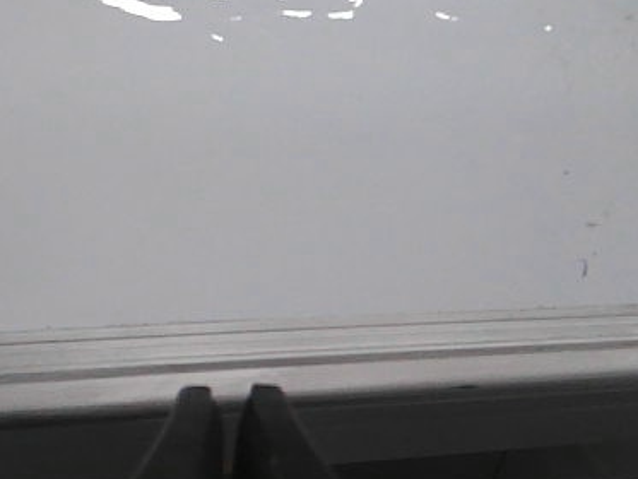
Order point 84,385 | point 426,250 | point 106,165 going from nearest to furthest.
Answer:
point 84,385
point 106,165
point 426,250

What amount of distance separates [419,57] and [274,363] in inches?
3.70

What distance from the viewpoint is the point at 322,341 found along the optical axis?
21.6 cm

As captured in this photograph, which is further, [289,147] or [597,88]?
[597,88]

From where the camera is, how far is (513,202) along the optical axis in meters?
0.24

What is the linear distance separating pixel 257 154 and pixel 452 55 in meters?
0.06

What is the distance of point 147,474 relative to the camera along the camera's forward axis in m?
0.09

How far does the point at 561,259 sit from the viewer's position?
23.9 centimetres

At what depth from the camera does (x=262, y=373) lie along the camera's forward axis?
0.655 feet

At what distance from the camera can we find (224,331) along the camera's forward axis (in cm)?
20.8

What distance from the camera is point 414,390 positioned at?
0.21 meters

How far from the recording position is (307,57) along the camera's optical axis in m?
0.23

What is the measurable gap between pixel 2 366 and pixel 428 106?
0.13m

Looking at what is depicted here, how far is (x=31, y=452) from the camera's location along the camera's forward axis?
186mm

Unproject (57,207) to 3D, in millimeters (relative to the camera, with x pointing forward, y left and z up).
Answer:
(202, 64, 8)

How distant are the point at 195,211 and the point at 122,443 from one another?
0.06 m

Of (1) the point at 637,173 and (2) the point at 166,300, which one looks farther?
(1) the point at 637,173

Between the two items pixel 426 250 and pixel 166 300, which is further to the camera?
pixel 426 250

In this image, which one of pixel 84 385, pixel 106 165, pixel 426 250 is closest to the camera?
pixel 84 385

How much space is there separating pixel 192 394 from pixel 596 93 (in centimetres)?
18.0

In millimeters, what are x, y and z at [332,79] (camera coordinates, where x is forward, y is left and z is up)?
(227, -4, 43)

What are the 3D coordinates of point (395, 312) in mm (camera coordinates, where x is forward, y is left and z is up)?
(224, -20, -19)

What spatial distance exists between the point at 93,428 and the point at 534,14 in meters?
0.16
